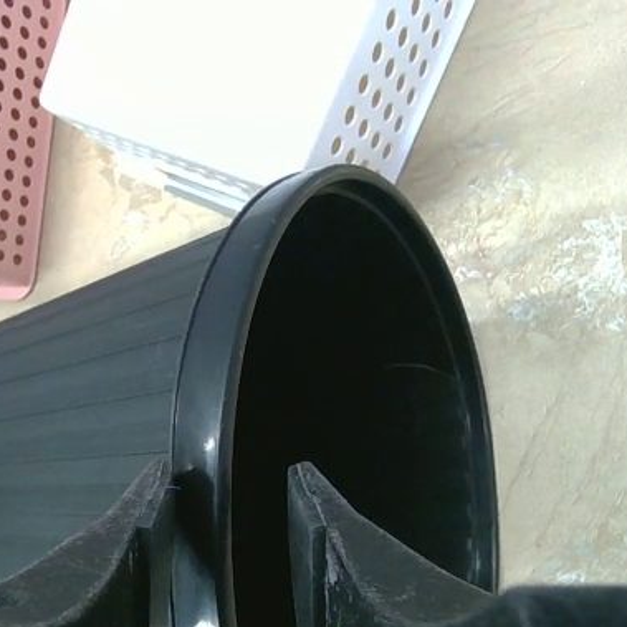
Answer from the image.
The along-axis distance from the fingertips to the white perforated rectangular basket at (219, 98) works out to two hundred thirty-two millimetres.
